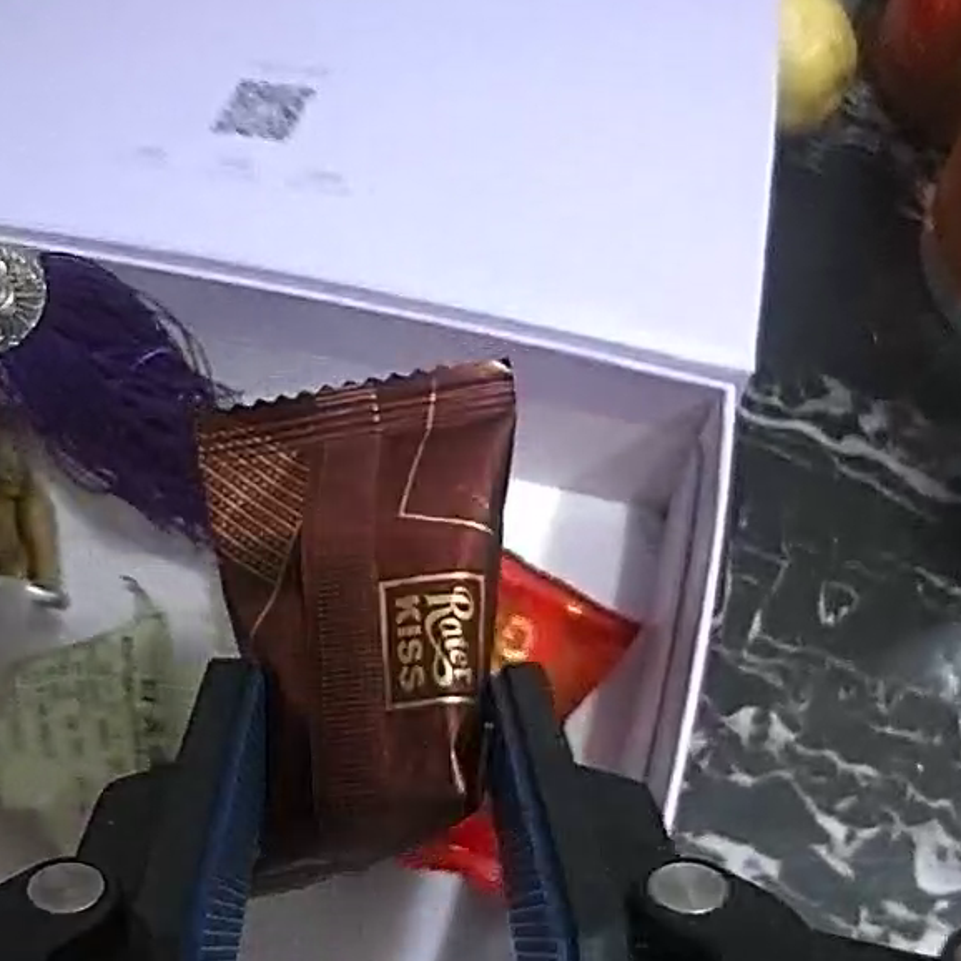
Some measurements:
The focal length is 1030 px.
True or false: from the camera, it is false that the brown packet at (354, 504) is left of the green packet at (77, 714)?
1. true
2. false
1

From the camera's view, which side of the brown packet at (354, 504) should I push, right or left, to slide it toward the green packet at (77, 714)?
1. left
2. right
2

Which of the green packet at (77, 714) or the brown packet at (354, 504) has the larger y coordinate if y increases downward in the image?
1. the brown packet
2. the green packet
2

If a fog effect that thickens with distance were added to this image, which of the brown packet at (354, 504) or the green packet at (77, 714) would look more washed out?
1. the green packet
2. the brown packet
1

